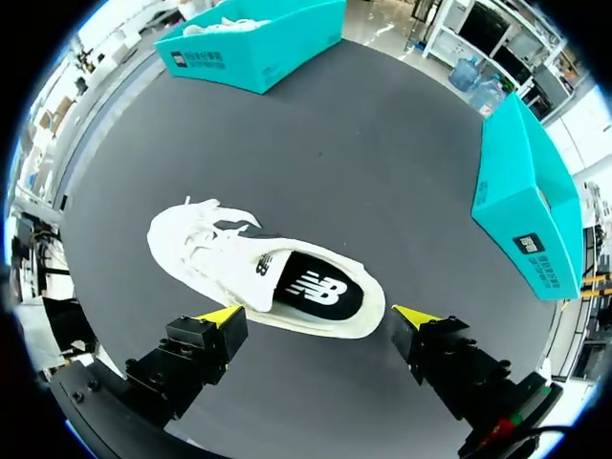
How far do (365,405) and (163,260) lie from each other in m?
0.34

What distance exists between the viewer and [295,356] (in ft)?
0.73

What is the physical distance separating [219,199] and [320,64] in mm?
344

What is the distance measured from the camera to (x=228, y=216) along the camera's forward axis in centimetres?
19.4

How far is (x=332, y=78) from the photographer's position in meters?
0.30

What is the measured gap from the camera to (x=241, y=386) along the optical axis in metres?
0.21

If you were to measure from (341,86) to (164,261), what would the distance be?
15.56 inches

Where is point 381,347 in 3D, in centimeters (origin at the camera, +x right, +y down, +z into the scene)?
(8.2, 14.9, 22.9)

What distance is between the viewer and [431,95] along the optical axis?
1.022 ft

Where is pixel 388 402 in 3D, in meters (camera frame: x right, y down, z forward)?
(0.105, 0.252, 0.213)

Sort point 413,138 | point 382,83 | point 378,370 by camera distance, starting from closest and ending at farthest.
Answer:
1. point 378,370
2. point 413,138
3. point 382,83

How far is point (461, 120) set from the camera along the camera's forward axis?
304 mm

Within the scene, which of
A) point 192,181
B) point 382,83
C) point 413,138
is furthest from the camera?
point 382,83

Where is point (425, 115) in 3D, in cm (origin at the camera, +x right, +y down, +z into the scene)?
(20.3, -23.2, 29.7)

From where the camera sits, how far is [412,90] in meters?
0.31

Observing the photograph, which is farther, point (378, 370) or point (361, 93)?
point (361, 93)

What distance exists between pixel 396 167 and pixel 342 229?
12.8cm

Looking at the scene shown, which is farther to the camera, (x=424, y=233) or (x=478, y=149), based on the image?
(x=478, y=149)

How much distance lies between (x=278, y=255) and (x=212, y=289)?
77 millimetres

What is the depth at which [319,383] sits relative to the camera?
8.56 inches

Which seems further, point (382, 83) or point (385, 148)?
point (382, 83)

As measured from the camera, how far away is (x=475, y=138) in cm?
29.9

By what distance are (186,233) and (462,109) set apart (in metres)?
0.57
